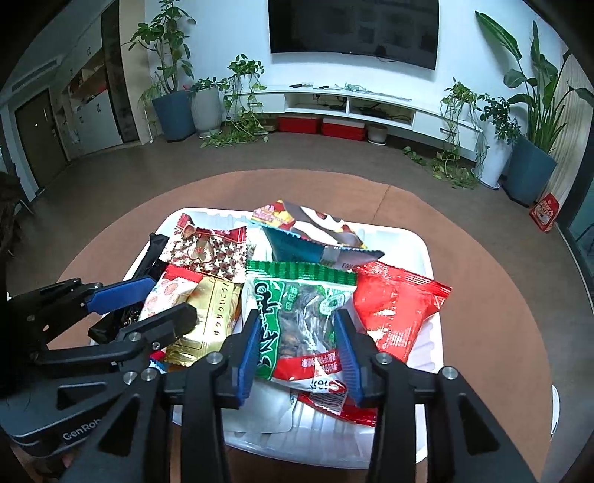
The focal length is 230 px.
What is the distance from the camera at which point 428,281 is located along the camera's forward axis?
0.454 ft

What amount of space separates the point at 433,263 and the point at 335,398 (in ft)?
0.58

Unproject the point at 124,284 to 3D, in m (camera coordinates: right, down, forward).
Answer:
(-0.122, 0.019, 0.125)

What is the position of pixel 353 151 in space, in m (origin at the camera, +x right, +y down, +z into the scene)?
(0.407, -0.786, 1.512)

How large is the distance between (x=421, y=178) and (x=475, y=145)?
0.62 metres

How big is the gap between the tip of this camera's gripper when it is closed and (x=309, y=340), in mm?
16

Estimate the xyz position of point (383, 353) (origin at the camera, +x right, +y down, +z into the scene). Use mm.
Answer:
(33, 37, 78)

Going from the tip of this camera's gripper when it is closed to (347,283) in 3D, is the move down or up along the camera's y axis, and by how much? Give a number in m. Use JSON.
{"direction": "up", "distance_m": 0.022}

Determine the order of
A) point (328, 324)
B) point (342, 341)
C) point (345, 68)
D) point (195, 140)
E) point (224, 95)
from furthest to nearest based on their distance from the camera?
point (195, 140)
point (224, 95)
point (345, 68)
point (328, 324)
point (342, 341)

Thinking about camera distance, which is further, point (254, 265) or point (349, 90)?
point (349, 90)

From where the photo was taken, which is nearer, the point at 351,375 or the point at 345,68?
the point at 351,375

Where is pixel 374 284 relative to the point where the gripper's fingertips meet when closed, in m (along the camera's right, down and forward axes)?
(0.048, -0.020, 0.010)

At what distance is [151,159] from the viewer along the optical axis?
1.67m

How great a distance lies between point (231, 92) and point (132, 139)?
1.64m

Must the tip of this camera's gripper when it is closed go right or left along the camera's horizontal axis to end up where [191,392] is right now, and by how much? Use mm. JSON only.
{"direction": "left", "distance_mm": 34}

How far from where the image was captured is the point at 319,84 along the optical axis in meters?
1.50

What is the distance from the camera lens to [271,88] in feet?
4.77

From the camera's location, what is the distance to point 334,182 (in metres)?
0.32

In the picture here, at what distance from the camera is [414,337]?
12.1 cm

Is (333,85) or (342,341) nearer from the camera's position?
(342,341)

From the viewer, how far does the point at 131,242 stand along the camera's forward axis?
0.24 metres

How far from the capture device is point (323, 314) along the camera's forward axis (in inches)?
4.76

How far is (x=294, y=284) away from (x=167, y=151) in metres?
2.27

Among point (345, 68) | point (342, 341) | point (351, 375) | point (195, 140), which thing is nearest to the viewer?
point (351, 375)

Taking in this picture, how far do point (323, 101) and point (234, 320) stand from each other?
1.98 metres

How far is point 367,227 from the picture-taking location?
208 mm

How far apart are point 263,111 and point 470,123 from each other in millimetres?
1638
